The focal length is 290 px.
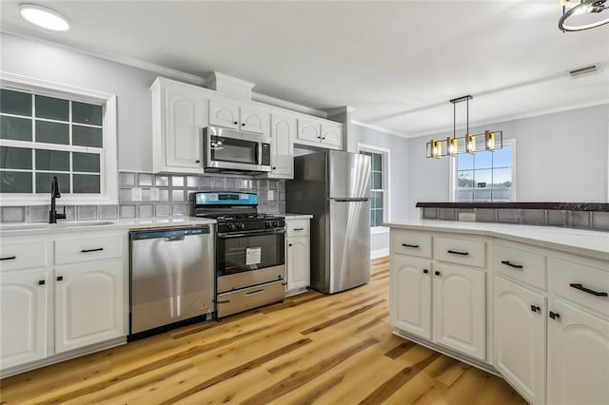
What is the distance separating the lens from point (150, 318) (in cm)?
236

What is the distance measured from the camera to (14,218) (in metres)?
2.30

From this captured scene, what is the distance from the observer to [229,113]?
313 centimetres

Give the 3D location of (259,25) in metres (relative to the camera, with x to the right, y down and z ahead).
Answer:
(-0.35, -1.39, 2.29)

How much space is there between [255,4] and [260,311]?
2656mm

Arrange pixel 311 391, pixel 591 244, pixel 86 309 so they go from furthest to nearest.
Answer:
pixel 86 309, pixel 311 391, pixel 591 244

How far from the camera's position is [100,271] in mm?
2158

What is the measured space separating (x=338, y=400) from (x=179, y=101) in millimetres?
2763

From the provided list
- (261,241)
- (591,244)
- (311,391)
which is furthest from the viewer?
(261,241)

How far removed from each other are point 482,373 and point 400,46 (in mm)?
2609

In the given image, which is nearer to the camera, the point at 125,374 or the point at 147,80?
the point at 125,374

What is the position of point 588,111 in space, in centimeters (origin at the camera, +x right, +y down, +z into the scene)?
(400, -128, 412)

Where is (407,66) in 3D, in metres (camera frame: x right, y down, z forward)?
(1.06, -1.41, 3.01)

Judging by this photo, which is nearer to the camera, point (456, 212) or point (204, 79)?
point (456, 212)

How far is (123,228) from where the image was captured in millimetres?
2252

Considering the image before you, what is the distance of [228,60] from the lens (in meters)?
2.84

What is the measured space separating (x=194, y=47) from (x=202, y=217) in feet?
5.20

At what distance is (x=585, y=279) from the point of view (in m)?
1.19

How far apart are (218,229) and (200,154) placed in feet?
2.65

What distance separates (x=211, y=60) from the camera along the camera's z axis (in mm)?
2832

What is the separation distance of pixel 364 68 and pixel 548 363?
2793mm

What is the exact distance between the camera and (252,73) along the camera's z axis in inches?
124

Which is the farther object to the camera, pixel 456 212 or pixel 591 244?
pixel 456 212
